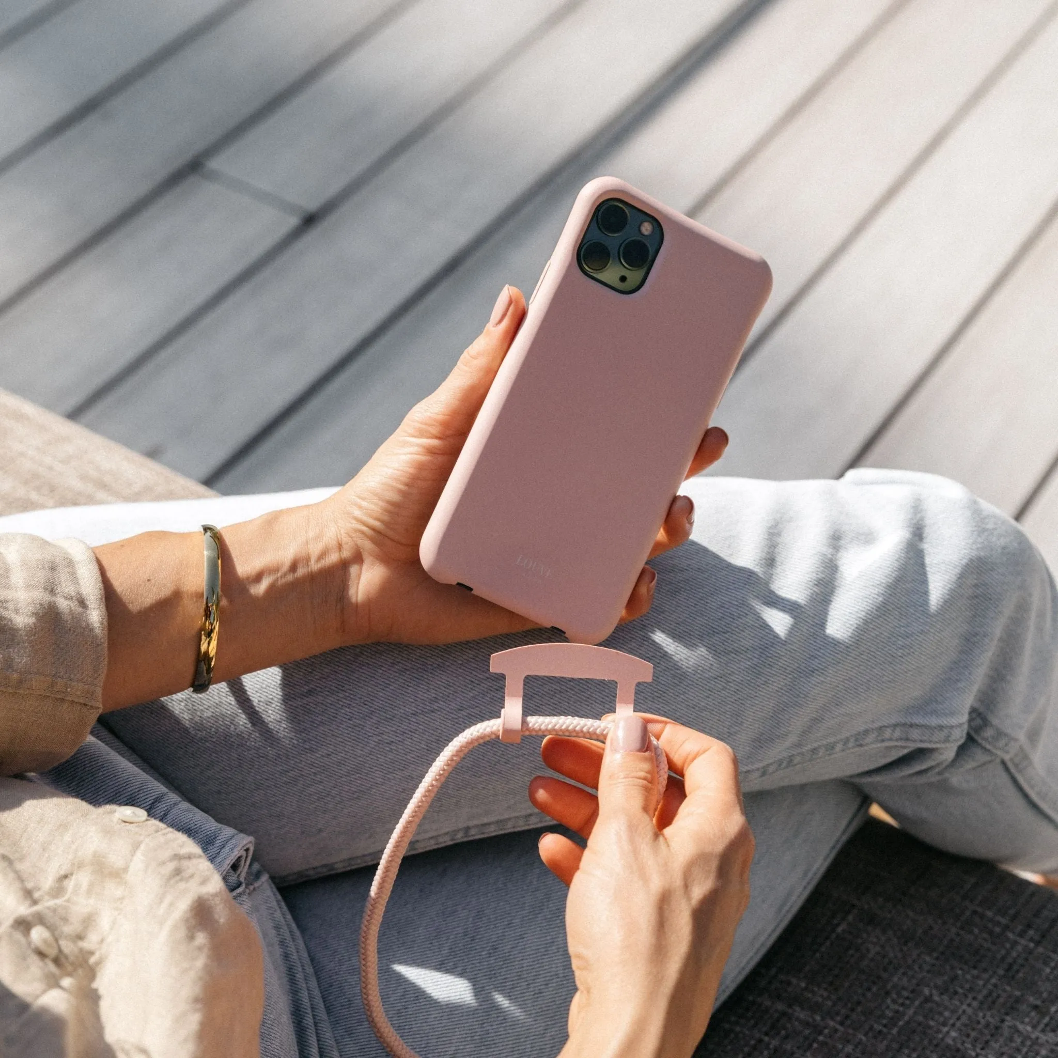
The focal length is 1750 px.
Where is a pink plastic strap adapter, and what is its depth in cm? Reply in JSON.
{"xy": [565, 667], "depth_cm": 58.2}
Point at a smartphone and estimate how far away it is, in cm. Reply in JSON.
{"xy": [597, 411], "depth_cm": 64.1}
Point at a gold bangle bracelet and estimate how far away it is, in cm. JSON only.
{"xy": [208, 610], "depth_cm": 63.4}
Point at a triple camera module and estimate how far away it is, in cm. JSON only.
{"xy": [620, 246], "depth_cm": 64.3}
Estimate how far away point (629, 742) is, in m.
0.549
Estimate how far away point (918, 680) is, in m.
0.642
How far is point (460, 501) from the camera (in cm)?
64.3
